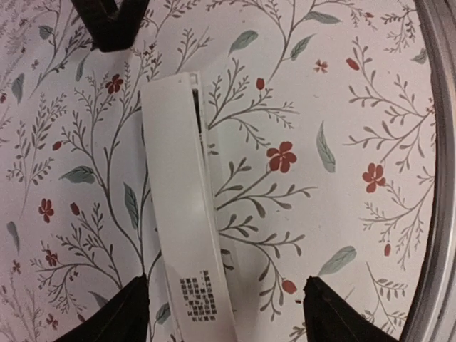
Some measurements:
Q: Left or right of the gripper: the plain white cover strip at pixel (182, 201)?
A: left
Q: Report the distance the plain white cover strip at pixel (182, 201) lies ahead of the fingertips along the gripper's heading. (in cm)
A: 3.2
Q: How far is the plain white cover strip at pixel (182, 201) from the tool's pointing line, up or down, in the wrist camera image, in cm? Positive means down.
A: -2.5
